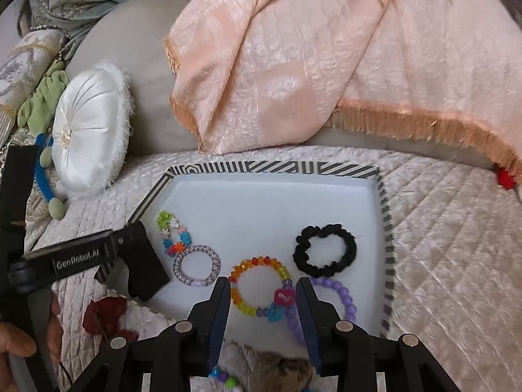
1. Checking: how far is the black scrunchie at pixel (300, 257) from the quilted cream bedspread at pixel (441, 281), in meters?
approx. 0.161m
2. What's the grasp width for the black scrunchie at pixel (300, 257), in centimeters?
approx. 6.5cm
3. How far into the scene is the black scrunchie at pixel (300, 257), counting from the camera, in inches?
approx. 8.8in
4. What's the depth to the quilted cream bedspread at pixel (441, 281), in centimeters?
approx. 17.2cm
